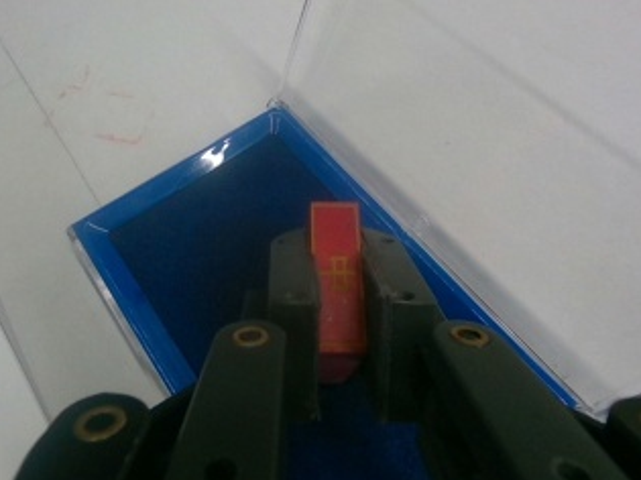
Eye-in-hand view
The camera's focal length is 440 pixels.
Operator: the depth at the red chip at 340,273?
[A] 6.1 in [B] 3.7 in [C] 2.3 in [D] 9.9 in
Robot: B
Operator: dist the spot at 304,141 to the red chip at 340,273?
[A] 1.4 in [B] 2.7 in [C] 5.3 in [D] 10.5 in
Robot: B
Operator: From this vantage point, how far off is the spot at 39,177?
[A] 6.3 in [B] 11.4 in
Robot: A
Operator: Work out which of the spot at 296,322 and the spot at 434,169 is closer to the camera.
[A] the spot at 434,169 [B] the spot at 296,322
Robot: B
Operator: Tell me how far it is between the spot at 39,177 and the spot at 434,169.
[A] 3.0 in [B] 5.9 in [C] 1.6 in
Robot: B
